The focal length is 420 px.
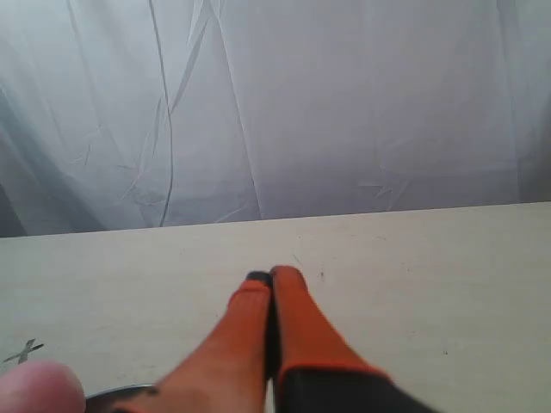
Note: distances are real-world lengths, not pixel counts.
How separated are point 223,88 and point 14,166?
0.559 m

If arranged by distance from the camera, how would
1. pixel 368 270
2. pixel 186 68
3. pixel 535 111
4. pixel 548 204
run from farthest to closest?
pixel 186 68
pixel 535 111
pixel 548 204
pixel 368 270

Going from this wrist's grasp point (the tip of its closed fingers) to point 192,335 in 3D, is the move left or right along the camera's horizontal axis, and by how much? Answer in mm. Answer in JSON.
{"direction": "left", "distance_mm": 90}

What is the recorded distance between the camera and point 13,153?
97.4 cm

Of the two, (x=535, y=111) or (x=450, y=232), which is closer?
(x=450, y=232)

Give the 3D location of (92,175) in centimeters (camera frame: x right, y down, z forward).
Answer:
(-40.2, -3.1, 94.5)

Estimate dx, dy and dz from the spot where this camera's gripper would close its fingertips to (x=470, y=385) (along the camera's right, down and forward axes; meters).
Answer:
(0.160, 0.128, 0.229)

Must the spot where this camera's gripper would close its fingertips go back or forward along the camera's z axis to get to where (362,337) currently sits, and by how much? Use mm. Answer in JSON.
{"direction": "forward", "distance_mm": 301}

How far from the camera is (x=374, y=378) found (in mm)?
69

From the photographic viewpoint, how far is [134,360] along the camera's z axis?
1.473 ft

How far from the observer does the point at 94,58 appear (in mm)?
830

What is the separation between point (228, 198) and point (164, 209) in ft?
0.511

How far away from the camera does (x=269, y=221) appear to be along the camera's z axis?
71.5 centimetres

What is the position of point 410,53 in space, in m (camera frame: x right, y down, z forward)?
(0.221, -0.220, 0.694)

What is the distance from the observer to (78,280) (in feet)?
2.092

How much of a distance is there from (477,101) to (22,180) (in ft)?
3.194

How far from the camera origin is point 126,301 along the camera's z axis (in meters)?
0.561

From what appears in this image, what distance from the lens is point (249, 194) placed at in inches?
34.22

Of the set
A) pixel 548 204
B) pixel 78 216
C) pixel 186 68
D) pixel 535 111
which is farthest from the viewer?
pixel 78 216

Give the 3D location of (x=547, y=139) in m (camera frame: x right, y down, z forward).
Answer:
(0.448, -0.081, 0.702)

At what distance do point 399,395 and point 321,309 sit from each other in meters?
0.424

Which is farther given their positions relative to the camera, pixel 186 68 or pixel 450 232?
pixel 186 68

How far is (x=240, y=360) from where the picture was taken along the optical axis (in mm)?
73

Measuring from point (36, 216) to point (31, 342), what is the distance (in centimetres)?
60.3

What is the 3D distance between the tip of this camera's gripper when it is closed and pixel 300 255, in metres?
0.476

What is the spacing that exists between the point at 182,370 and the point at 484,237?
561 millimetres

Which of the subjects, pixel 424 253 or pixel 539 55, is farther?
pixel 539 55
